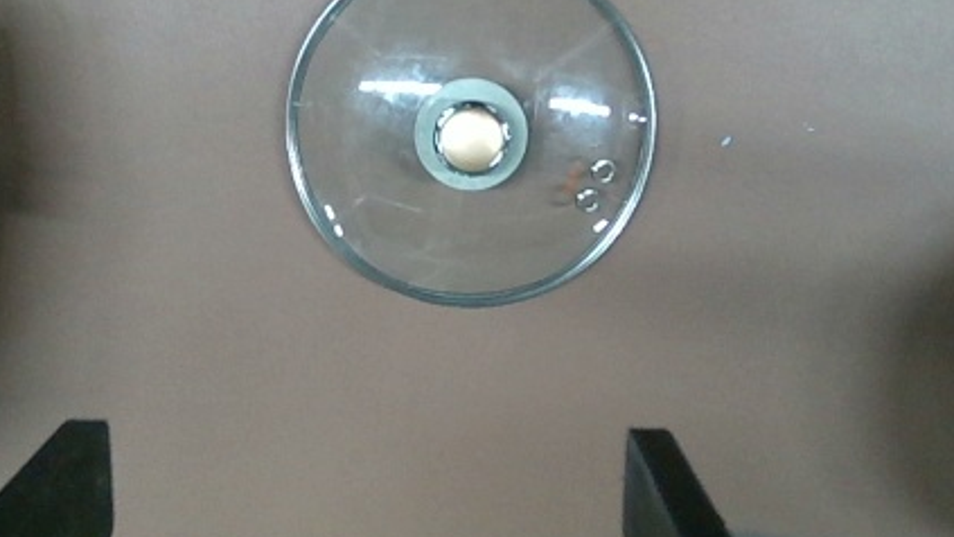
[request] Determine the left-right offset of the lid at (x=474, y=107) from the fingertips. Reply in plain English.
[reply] The horizontal offset in the image from the tool tip to the lid at (x=474, y=107) is 0.040m right.
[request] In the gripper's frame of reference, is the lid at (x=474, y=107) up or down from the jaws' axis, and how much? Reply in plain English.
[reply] According to the wrist camera, the lid at (x=474, y=107) sits relative to the claw's center line at 0.053m up.
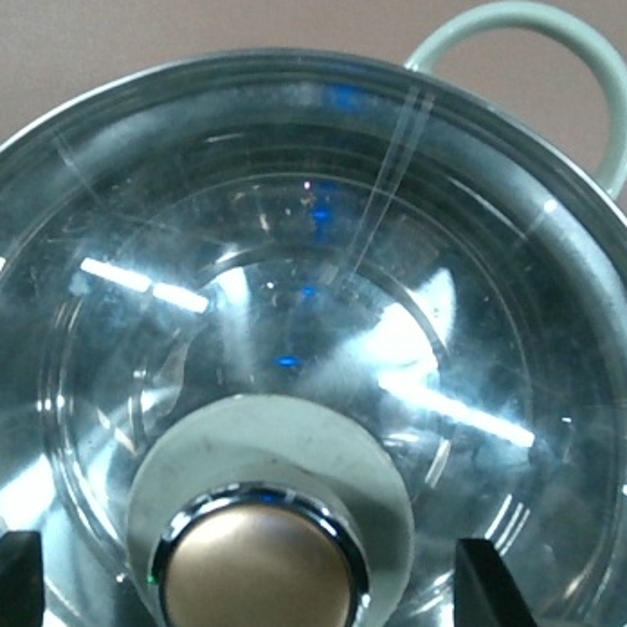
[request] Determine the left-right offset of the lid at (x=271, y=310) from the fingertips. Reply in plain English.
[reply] The horizontal offset in the image from the tool tip to the lid is 0.003m right.
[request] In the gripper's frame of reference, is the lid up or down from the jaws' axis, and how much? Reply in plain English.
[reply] According to the wrist camera, the lid sits relative to the claw's center line at 0.058m up.
